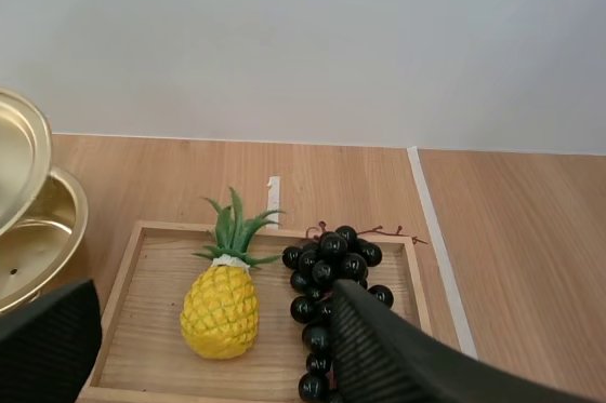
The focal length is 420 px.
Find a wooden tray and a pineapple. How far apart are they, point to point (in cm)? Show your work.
Wooden tray: pixel (147, 366), depth ~ 32.4 cm
Pineapple: pixel (220, 309), depth ~ 29.5 cm
Difference in the image plane ~ 8.0 cm
Depth difference = 32.4 - 29.5 = 2.9 cm
Total distance = sqrt(difference in the image plane**2 + depth difference**2) = sqrt(8.0**2 + 2.9**2) = 8.5 cm
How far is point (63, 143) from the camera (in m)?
0.516
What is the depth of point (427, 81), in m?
0.442
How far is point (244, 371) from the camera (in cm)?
32.3
